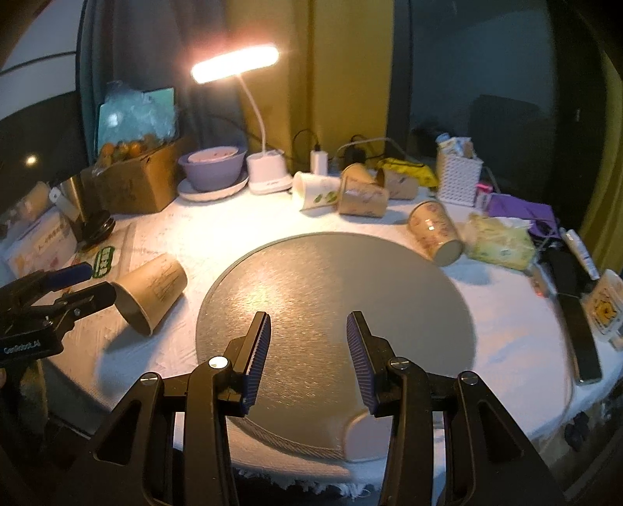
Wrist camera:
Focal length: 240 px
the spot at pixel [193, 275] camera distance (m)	0.303
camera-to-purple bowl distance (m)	0.452
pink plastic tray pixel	Not in frame.
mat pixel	[331, 311]
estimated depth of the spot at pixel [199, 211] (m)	0.454
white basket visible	Yes.
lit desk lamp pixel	[269, 171]
